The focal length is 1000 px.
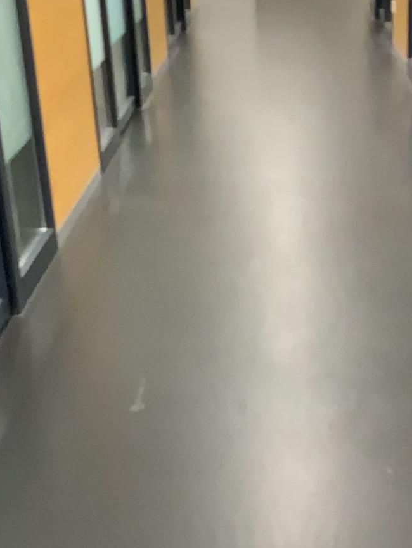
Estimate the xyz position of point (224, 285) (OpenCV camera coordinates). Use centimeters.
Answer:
(6, 4, 365)

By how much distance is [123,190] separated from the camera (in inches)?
189

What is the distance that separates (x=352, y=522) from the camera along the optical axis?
7.64 feet

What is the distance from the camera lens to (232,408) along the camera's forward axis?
9.32 ft

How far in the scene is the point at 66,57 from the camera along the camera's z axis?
4296 millimetres

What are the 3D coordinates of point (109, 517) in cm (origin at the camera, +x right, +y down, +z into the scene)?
(-23, 58, 241)

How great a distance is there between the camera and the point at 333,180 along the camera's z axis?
15.4 ft

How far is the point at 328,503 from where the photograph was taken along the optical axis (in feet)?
7.89

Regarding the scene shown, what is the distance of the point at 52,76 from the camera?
407 cm

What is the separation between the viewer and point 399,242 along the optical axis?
3930mm

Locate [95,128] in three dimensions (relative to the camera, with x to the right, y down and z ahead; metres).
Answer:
(-0.55, -0.73, 4.95)

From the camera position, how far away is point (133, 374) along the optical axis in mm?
3060
